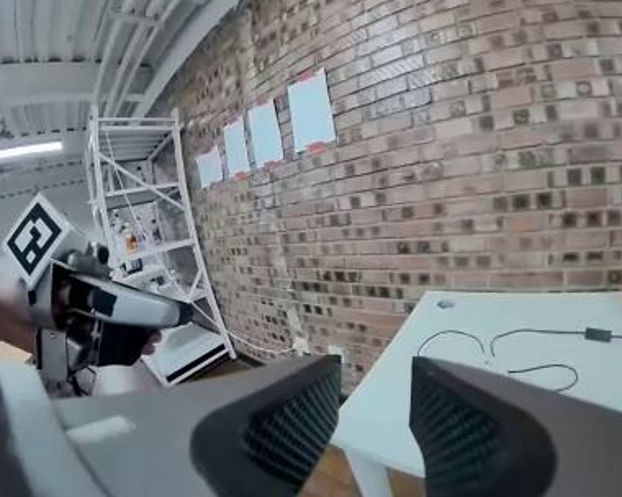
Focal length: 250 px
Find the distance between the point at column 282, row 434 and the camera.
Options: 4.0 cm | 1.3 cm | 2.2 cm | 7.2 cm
7.2 cm
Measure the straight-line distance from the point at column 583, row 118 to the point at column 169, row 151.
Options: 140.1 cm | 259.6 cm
259.6 cm
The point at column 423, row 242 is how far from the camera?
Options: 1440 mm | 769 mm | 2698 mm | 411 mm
769 mm
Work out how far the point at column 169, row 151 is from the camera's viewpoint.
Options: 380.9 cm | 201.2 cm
201.2 cm
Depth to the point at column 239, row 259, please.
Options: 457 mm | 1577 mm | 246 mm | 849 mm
1577 mm
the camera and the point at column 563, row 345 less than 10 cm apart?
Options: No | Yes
No
